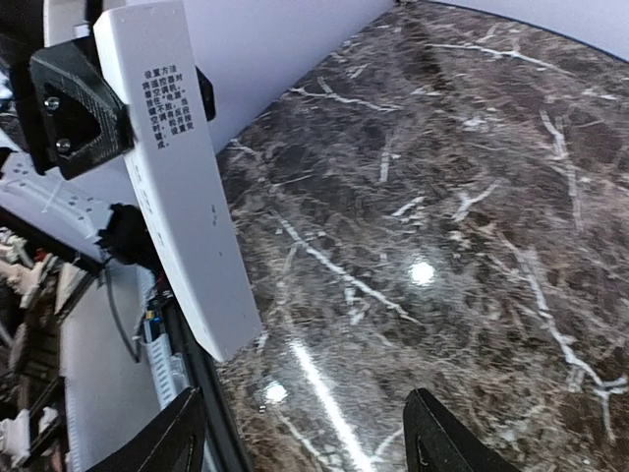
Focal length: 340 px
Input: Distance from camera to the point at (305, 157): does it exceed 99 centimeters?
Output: No.
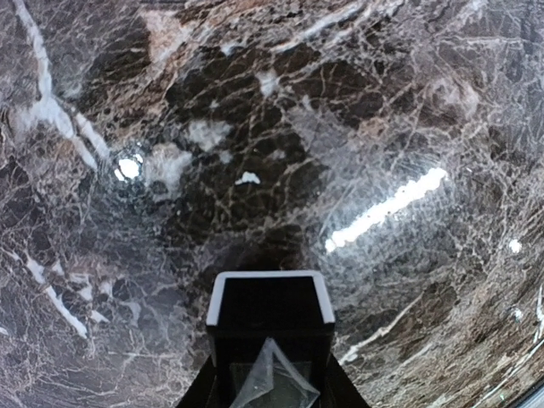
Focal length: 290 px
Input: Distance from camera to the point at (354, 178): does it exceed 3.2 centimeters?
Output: Yes.
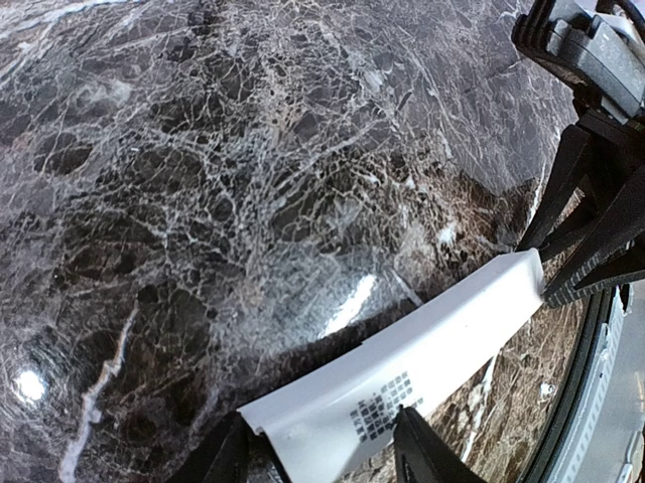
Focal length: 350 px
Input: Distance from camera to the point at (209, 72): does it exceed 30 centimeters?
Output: No.
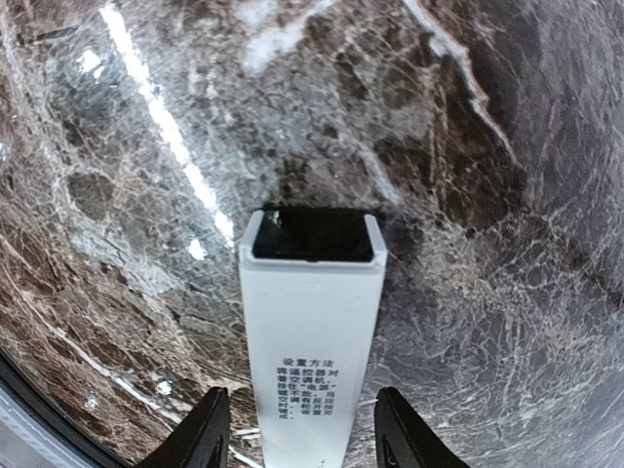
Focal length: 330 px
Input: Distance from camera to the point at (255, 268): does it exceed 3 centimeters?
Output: Yes.
